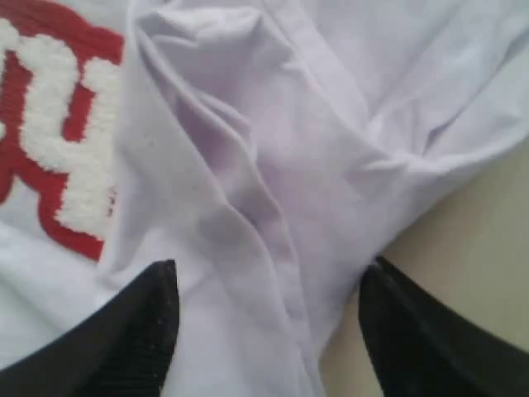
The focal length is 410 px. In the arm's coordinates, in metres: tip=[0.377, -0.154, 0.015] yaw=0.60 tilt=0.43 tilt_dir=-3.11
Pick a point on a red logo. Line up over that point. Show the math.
Red logo: at (57, 141)
Spot straight below the gripper: (289, 265)
Offset right in the image ≈ -0.086 m
Offset up in the image ≈ 0.042 m
Image right, in the arm's axes = (cos(yaw), sin(yaw)) = (cos(0.60), sin(0.60)) = (0.825, 0.565)
Image up, in the arm's axes = (-sin(yaw), cos(yaw)) = (-0.565, 0.825)
Move = offset right × image right + offset up × image up = -0.086 × (0.825, 0.565) + 0.042 × (-0.565, 0.825) = (-0.095, -0.014) m
Target = tip + move = (0.377, -0.154) + (-0.095, -0.014) = (0.282, -0.168) m
Length of the move = √((-0.095)² + (-0.014)²) = 0.096 m
Lined up before moving (within 0.02 m)? 0.096 ≥ 0.02, so no
